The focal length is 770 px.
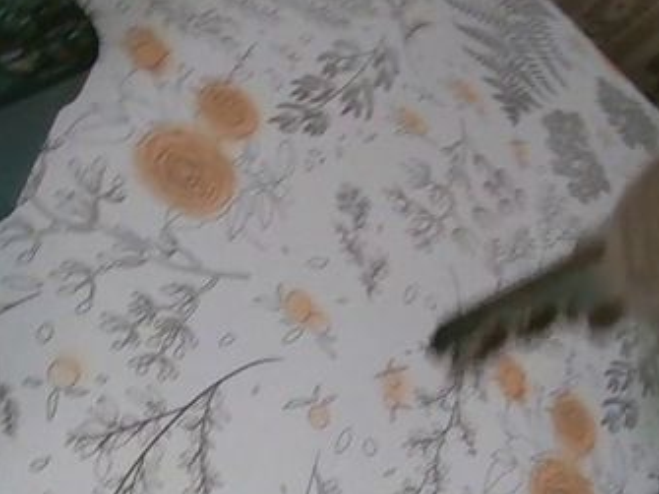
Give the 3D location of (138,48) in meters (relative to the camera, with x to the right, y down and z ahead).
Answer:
(-0.075, -0.077, 0.304)

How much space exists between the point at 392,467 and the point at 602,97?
343 millimetres

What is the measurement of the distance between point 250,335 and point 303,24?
0.570 ft

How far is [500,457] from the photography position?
11.98 inches

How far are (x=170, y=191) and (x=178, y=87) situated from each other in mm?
51

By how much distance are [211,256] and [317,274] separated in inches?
1.79

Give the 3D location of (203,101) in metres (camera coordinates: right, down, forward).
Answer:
(-0.051, -0.058, 0.310)

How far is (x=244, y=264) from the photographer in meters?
0.280

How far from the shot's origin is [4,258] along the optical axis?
0.746ft

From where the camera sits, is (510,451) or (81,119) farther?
(510,451)

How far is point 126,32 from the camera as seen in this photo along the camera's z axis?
1.000 feet

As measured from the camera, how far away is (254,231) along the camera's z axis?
0.291 metres

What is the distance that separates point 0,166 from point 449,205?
223 millimetres

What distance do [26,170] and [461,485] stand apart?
0.621 feet

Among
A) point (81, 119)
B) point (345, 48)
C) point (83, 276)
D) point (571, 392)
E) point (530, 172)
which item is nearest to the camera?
point (83, 276)

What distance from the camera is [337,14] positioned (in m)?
0.394

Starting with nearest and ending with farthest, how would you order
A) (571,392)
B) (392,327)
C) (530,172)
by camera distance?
(392,327) < (571,392) < (530,172)

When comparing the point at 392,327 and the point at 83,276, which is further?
the point at 392,327

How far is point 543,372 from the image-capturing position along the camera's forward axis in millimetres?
346

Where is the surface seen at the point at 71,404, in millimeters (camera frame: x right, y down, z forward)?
(-75, 46, 216)

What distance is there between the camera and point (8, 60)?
172 mm

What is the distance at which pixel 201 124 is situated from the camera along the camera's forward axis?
0.303 metres

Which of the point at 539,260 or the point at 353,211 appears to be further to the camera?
the point at 539,260
